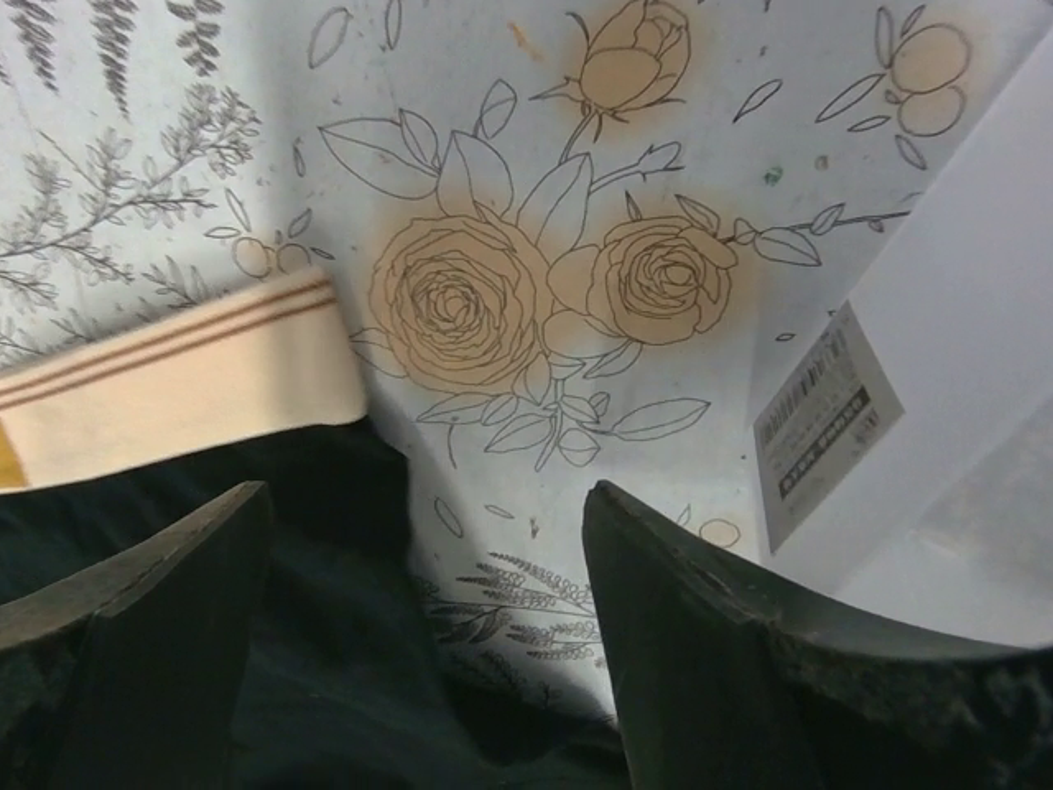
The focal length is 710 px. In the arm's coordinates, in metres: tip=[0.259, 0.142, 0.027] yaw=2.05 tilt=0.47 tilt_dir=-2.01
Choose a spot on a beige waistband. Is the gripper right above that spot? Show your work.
Beige waistband: at (239, 371)
Spot straight below the gripper: (453, 437)
Gap right in the image ~ -0.050 m
Gap up in the image ~ 0.015 m
Image right, in the arm's axes = (cos(yaw), sin(yaw)) = (cos(2.05), sin(2.05)) = (-0.461, 0.887)
Image up, in the arm's axes = (-sin(yaw), cos(yaw)) = (-0.887, -0.461)
Move = gap right * image right + gap up * image up = -0.050 * (-0.461, 0.887) + 0.015 * (-0.887, -0.461) = (0.010, -0.051) m
Target = tip + move = (0.259, 0.142) + (0.010, -0.051) = (0.269, 0.091) m
Length of the move = sqrt(0.010**2 + (-0.051)**2) = 0.052 m
Lined up (within 0.02 m)? 0.052 >= 0.02, so no
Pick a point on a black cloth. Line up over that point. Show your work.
Black cloth: at (356, 720)
Spot straight below the gripper: (453, 437)
Gap right in the image ~ -0.028 m
Gap up in the image ~ -0.103 m
Image right, in the arm's axes = (cos(yaw), sin(yaw)) = (cos(2.05), sin(2.05)) = (-0.461, 0.887)
Image up, in the arm's axes = (-sin(yaw), cos(yaw)) = (-0.887, -0.461)
Move = gap right * image right + gap up * image up = -0.028 * (-0.461, 0.887) + (-0.103) * (-0.887, -0.461) = (0.104, 0.023) m
Target = tip + move = (0.259, 0.142) + (0.104, 0.023) = (0.363, 0.165) m
Length of the move = sqrt(0.104**2 + 0.023**2) = 0.107 m
Already lined up (within 0.02 m)? 0.107 >= 0.02, so no
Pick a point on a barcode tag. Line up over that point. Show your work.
Barcode tag: at (830, 412)
Spot straight below the gripper: (453, 437)
Gap right in the image ~ 0.070 m
Gap up in the image ~ 0.032 m
Image right, in the arm's axes = (cos(yaw), sin(yaw)) = (cos(2.05), sin(2.05)) = (-0.461, 0.887)
Image up, in the arm's axes = (-sin(yaw), cos(yaw)) = (-0.887, -0.461)
Move = gap right * image right + gap up * image up = 0.070 * (-0.461, 0.887) + 0.032 * (-0.887, -0.461) = (-0.061, 0.047) m
Target = tip + move = (0.259, 0.142) + (-0.061, 0.047) = (0.198, 0.189) m
Length of the move = sqrt((-0.061)**2 + 0.047**2) = 0.077 m
Already lined up (within 0.02 m)? 0.077 >= 0.02, so no
